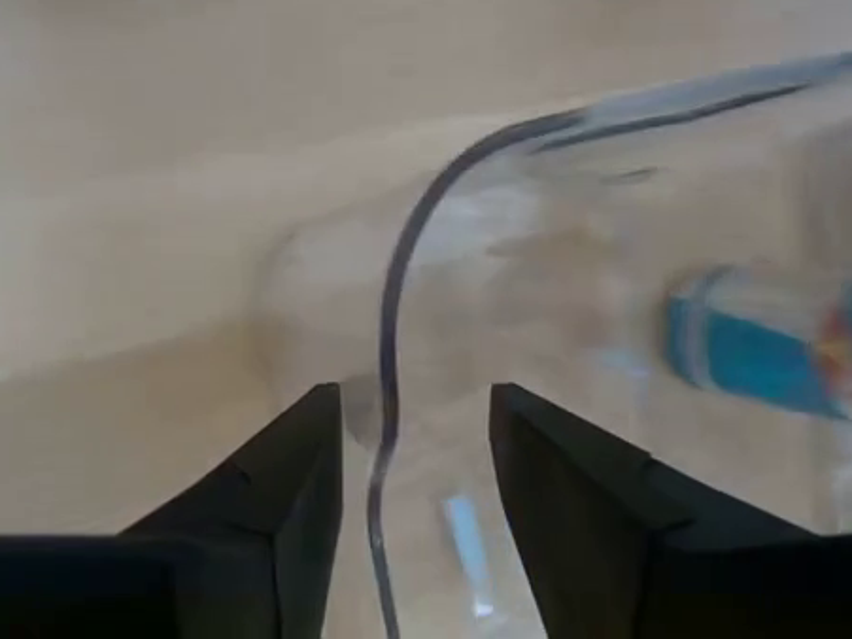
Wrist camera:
would 6.8 in of forward travel leave the gripper short of the blue aluminium can
[A] No
[B] Yes
[A] No
Horizontal alignment with the blue aluminium can requires moving which way, left or right?
[A] right
[B] left
[A] right
